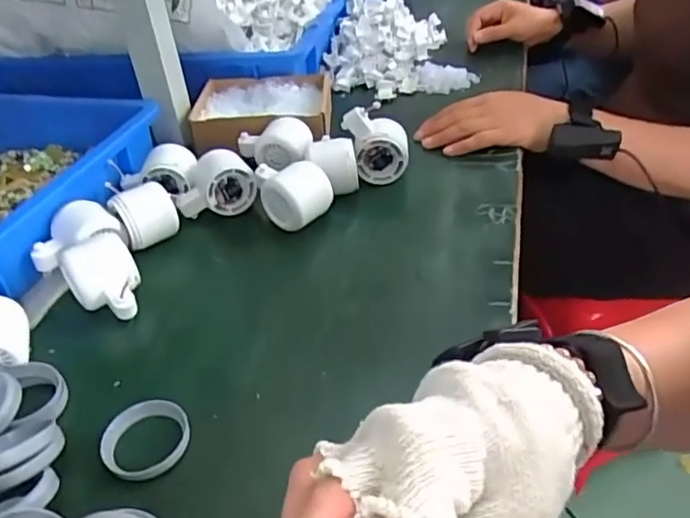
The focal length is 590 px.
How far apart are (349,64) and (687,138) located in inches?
19.15

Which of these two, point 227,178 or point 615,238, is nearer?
point 227,178

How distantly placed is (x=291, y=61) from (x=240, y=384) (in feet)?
1.691

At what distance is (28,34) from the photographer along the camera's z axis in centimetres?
87.8

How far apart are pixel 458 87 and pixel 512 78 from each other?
0.261ft

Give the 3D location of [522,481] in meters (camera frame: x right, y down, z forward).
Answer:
(0.068, 0.086, 0.229)

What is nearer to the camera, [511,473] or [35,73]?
[511,473]

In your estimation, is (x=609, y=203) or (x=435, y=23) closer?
(x=609, y=203)

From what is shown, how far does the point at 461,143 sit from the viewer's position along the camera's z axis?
69.6 centimetres

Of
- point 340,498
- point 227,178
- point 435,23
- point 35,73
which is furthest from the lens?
point 435,23

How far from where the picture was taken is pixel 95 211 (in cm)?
57.2

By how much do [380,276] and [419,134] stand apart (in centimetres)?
27.0

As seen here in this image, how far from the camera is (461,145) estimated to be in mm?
695

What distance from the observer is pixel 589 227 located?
0.776 m

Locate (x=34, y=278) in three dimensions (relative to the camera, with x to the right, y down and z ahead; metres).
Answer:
(-0.297, 0.019, 0.555)

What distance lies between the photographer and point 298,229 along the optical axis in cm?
60.0

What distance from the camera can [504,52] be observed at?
37.11 inches

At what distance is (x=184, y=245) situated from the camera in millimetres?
618

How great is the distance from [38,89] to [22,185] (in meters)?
0.364

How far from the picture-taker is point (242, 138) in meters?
0.697

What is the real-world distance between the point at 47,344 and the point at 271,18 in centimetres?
59.7

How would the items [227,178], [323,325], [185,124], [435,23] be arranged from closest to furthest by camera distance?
1. [323,325]
2. [227,178]
3. [185,124]
4. [435,23]

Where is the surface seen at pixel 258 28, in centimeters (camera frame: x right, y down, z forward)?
(-12.7, -33.8, 86.2)
